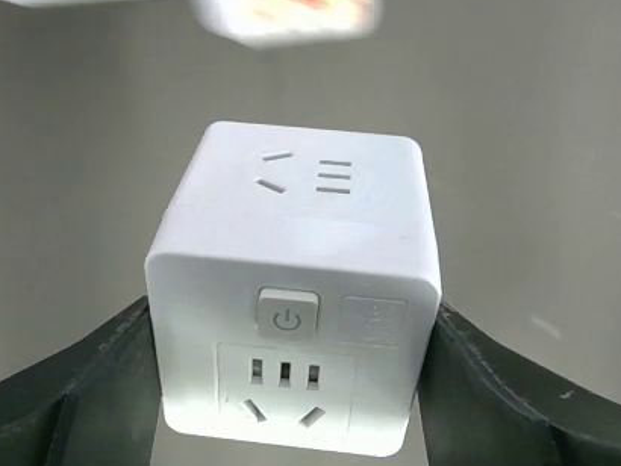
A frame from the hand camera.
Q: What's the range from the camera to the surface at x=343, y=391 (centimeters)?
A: 12.9
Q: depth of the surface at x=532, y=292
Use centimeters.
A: 40.8
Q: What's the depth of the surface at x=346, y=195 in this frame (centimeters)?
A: 13.1
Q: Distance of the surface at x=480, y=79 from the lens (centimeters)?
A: 34.1
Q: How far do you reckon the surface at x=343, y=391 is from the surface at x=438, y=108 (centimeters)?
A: 24.5
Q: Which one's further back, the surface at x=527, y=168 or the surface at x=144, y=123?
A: surface at x=527, y=168
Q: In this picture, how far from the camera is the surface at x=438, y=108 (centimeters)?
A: 34.0
